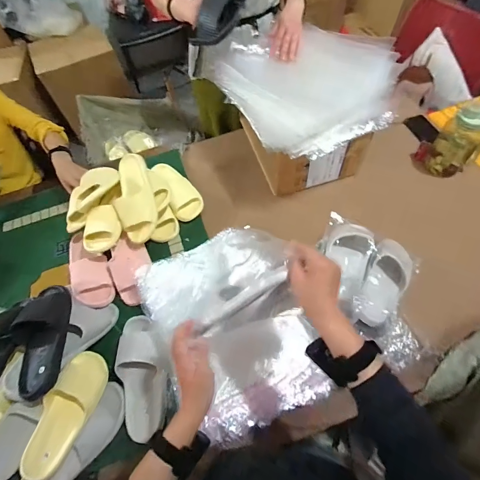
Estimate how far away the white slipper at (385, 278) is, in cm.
76.2
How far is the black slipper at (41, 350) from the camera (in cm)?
67.9
